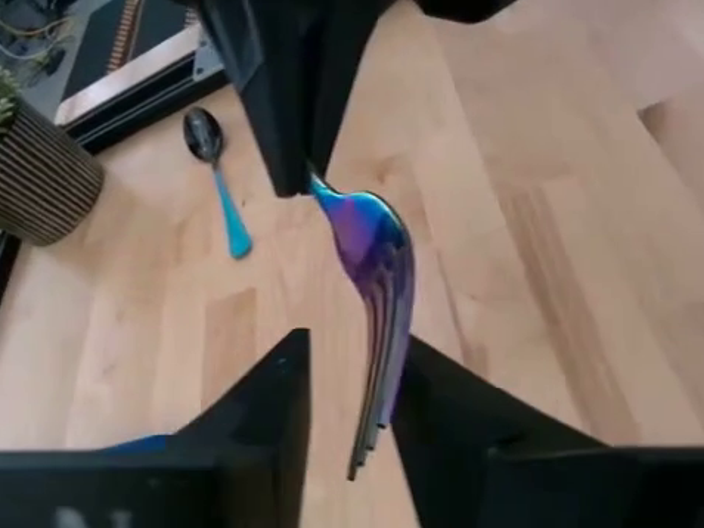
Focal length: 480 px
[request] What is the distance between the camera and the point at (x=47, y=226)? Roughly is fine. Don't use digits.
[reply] five hundred nineteen millimetres
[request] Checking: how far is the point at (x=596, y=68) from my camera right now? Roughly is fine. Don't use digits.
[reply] three hundred fifty millimetres
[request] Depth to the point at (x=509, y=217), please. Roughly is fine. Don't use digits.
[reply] three hundred twenty millimetres
